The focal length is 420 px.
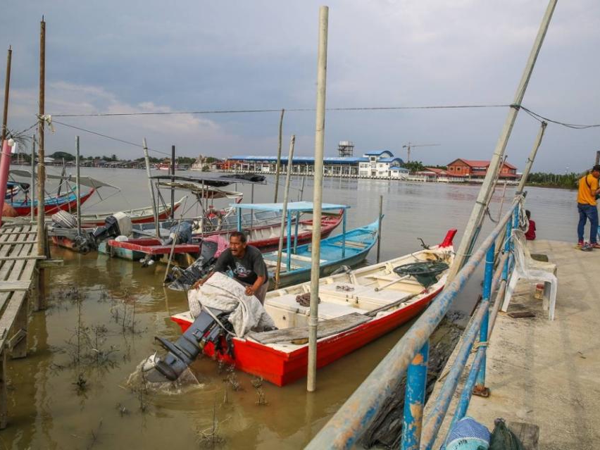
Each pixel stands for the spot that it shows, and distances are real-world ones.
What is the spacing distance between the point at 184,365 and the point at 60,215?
1192 centimetres

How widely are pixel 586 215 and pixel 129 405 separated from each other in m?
9.49

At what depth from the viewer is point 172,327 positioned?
8.01 m

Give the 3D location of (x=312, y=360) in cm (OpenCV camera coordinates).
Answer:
(15, 169, 530)

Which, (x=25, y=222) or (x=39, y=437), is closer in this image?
(x=39, y=437)

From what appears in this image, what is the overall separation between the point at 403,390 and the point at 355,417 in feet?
15.0

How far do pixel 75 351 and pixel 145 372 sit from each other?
1.72 meters

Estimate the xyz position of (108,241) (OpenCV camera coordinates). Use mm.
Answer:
(-5752, 509, 12721)

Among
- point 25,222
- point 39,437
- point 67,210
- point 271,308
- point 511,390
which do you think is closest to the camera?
point 511,390

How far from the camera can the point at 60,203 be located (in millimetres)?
19318

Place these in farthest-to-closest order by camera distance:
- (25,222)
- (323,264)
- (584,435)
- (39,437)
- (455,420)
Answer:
(25,222) → (323,264) → (39,437) → (584,435) → (455,420)

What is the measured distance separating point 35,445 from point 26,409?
0.77m

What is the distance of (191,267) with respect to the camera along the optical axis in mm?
10200

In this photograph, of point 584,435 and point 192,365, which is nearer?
point 584,435

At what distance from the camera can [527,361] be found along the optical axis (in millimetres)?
3765

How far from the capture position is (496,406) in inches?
118

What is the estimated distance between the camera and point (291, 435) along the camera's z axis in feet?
16.2

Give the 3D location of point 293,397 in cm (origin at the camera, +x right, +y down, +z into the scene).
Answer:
(-9, 226, 557)

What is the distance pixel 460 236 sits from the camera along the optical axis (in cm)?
2279

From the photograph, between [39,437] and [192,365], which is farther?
[192,365]

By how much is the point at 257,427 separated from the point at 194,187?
26.0 ft

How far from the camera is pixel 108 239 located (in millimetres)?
14205

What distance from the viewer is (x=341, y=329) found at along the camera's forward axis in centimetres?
605
